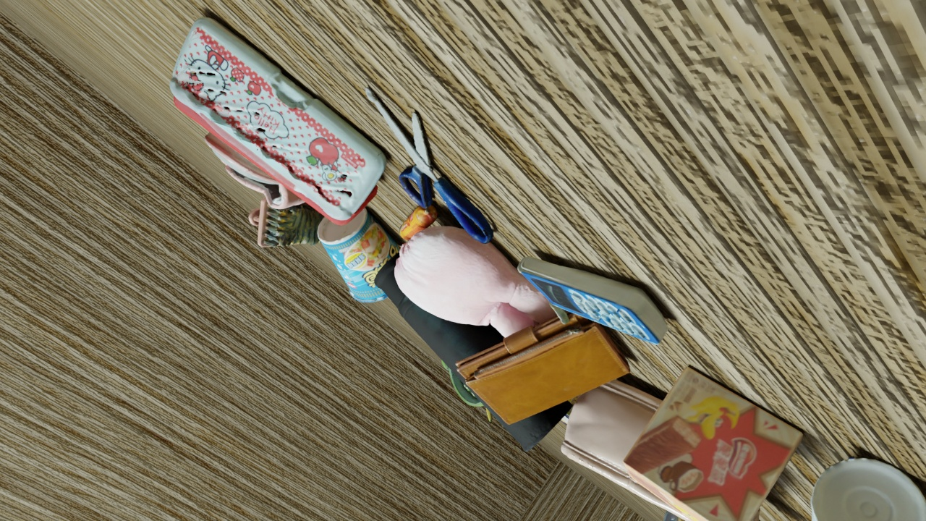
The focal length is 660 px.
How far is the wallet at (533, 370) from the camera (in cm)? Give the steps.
Edge pixels: (477, 396), (609, 336)
True size parallel to the image plane ≈ 13.0 cm
Size in the image = √((609 - 477)² + (396 - 336)²) = 145 px
Depth = focal length × true size / size in the image = 660 × 13.0 / 145 = 59.2 cm
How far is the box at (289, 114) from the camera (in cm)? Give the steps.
Edge pixels: (179, 51), (373, 196)
True size parallel to the image plane ≈ 22.1 cm
Size in the image = √((373 - 179)² + (196 - 51)²) = 242 px
Depth = focal length × true size / size in the image = 660 × 22.1 / 242 = 60.3 cm
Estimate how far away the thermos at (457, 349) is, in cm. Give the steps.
Edge pixels: (384, 264), (550, 431)
True size parallel to the image plane ≈ 25.0 cm
Size in the image = √((550 - 384)² + (431 - 264)²) = 235 px
Depth = focal length × true size / size in the image = 660 × 25.0 / 235 = 70.2 cm
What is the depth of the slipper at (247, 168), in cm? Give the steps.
Edge pixels: (205, 137), (293, 206)
True size parallel to the image plane ≈ 13.3 cm
Size in the image = √((293 - 205)² + (206 - 137)²) = 112 px
Depth = focal length × true size / size in the image = 660 × 13.3 / 112 = 78.4 cm
